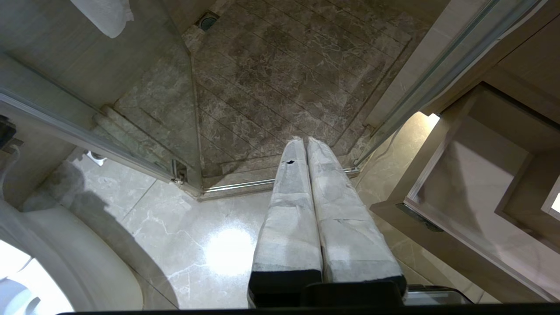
Does the surface at column 70, row 78 appear deeper in the image than the surface at column 253, row 116? Write 1 for yes and 0 for no.
Answer:
0
How far is the surface at column 17, row 154 from where the picture was taken? [millimeters]
Answer:
937
At what distance from the camera does the surface at column 128, row 265 appear? [millimeters]
Answer:
1020
how far apart the surface at column 253, row 116 and the surface at column 470, row 151
[millimeters]
Answer:
747
